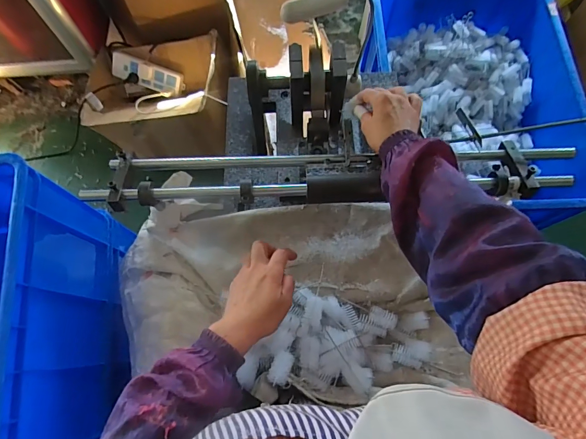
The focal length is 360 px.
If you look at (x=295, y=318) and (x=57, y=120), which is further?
(x=57, y=120)

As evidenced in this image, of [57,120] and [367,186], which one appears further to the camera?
[57,120]

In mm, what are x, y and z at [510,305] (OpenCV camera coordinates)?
(166, 66, 278)

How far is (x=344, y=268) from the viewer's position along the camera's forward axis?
1.806ft

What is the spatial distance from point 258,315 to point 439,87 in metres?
0.715

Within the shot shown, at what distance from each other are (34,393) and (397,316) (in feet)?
1.670

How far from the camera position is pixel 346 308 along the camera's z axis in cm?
54.0

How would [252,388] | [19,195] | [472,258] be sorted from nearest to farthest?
[472,258] < [252,388] < [19,195]

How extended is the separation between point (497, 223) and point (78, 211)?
0.659 meters

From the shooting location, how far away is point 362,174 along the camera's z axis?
47.9cm

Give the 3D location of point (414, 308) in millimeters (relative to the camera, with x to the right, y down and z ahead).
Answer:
(181, 133, 541)

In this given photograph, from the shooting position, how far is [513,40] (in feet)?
2.768

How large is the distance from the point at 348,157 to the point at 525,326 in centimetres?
30.1

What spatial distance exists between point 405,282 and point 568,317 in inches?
11.73

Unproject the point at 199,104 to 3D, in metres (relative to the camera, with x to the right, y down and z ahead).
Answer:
(-0.277, -0.339, 1.074)

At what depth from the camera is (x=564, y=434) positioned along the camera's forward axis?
0.212 m

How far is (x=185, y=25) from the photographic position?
46.85 inches

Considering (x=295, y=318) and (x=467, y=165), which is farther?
(x=467, y=165)

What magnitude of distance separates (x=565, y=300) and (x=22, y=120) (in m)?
1.802

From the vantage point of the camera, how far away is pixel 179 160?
21.08 inches

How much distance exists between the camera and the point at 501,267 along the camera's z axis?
1.051 feet

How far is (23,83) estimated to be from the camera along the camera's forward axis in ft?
4.744

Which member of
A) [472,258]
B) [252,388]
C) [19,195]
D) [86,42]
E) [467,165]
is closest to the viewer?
[472,258]
